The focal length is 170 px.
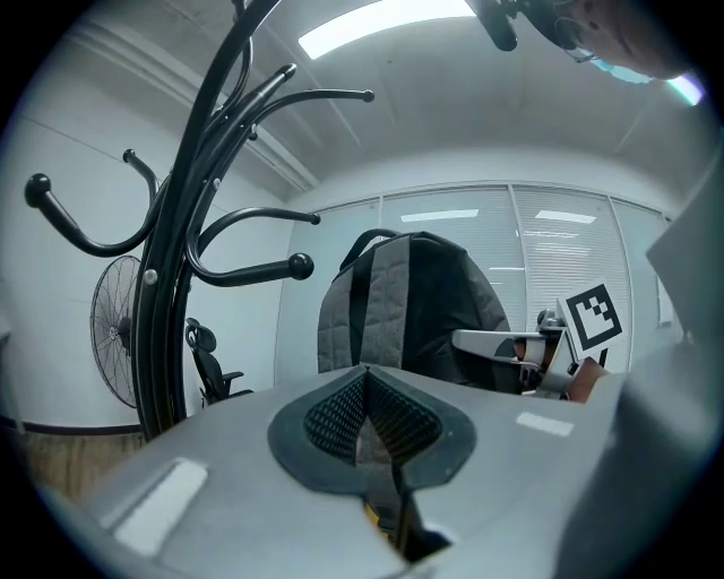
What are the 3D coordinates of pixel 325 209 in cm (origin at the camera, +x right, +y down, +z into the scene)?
(-41.2, -84.3, 173.1)

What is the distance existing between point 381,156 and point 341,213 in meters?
0.76

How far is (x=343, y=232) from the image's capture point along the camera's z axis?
158.2cm

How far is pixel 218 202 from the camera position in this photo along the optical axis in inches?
50.36

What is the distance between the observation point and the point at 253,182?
1.59m

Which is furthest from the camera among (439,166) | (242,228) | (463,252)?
(242,228)

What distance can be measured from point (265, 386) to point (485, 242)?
2447mm

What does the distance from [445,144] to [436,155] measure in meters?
0.18

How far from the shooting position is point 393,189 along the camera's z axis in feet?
4.66

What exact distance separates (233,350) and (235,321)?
0.28 m

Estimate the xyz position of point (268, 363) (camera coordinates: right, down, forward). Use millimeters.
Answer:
(-1028, 829, 1626)

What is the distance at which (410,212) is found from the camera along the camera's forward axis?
4.382 ft

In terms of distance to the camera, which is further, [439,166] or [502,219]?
[439,166]

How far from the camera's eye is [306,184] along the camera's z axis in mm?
1861

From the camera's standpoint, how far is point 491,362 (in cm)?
15.3

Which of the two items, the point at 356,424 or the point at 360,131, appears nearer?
the point at 356,424

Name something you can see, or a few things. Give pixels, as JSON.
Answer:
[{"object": "backpack", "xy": [406, 300]}]

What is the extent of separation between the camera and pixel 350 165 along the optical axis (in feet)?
5.58
